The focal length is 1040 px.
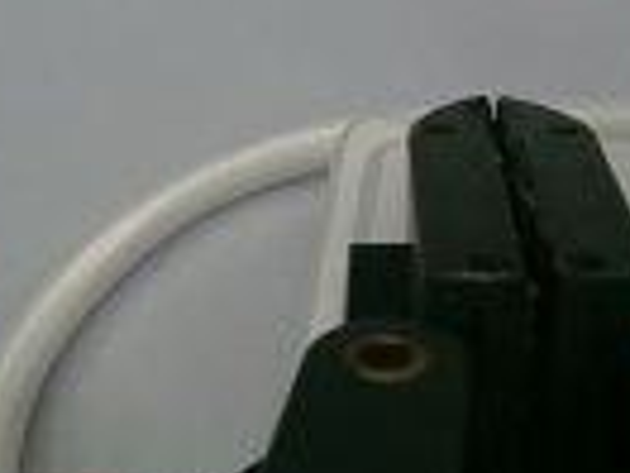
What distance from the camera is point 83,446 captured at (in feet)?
0.446

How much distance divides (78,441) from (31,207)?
3.6cm

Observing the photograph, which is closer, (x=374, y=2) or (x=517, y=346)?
(x=517, y=346)

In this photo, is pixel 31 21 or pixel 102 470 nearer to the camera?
pixel 102 470

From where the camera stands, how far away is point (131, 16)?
0.169 m

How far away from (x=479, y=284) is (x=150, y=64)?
10.1 centimetres

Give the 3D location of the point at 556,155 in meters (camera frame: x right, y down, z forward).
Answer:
(0.021, -0.007, 0.089)

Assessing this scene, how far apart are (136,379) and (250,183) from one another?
30mm

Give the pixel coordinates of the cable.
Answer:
(83,269)

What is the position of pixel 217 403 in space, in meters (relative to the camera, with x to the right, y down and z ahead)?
(-0.012, 0.021, 0.136)

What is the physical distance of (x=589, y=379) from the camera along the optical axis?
2.97 inches

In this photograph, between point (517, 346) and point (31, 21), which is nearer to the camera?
point (517, 346)

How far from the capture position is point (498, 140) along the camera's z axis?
0.096 m

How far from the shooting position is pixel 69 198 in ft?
0.504

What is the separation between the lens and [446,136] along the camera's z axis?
0.096 m

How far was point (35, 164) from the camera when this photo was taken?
6.18 inches

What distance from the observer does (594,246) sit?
0.077 meters

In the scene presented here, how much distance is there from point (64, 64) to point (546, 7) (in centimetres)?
7.7
